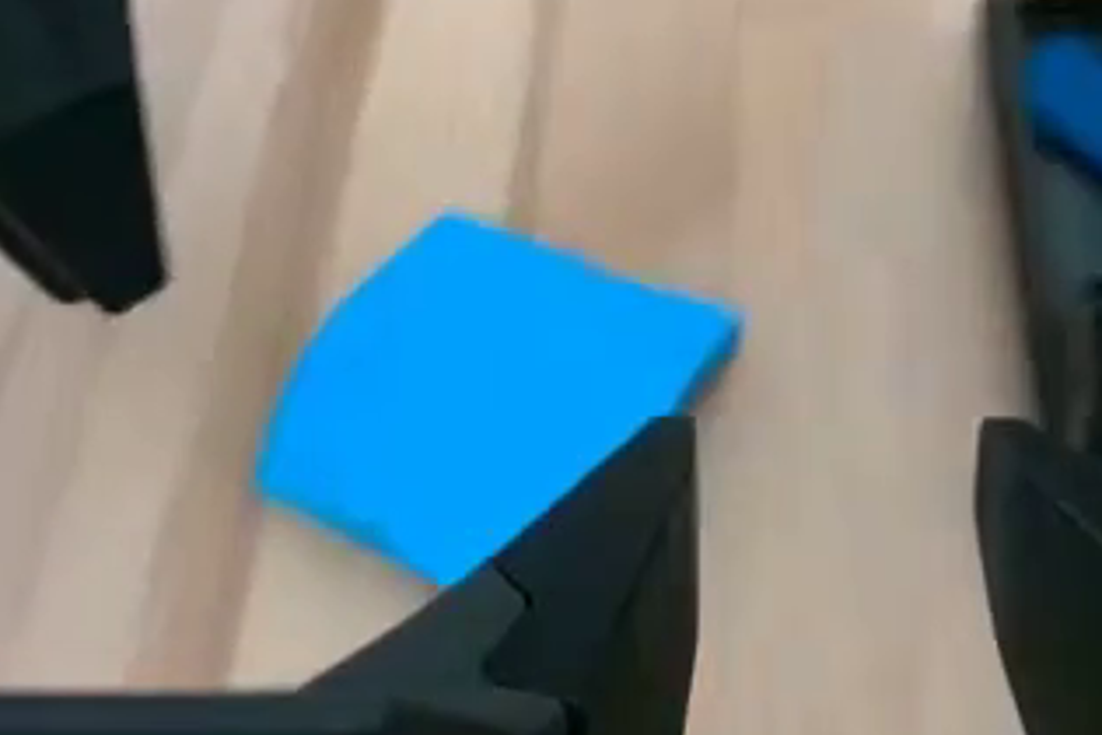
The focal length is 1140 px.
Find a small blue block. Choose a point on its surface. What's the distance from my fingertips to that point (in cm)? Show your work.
Where the fingertips would meet: at (832, 459), depth ≈ 10.9 cm
Small blue block: at (495, 362), depth ≈ 22.3 cm
Ahead = object depth - fingertip depth = 22.3 - 10.9 = 11.4 cm
Right of the fingertips ≈ -5.5 cm
Down from the fingertips ≈ 0.0 cm
Total distance = sqrt(ahead^2 + right^2 + down^2) = sqrt(11.4^2 + (-5.5)^2 + 0.0^2) = 12.7 cm
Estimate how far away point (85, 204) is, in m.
0.17
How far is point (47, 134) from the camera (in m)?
0.17
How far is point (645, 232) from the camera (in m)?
0.25
